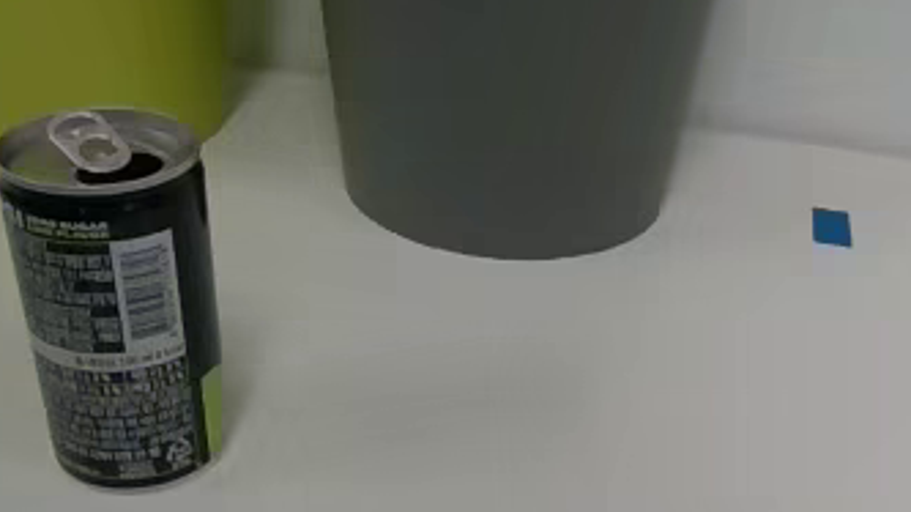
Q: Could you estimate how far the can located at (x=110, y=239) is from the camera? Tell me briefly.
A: The can located at (x=110, y=239) sits 10.9 inches from the camera.
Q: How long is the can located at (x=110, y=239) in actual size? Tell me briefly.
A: Taking its longest dimension, the can located at (x=110, y=239) measures about 4.3 inches.
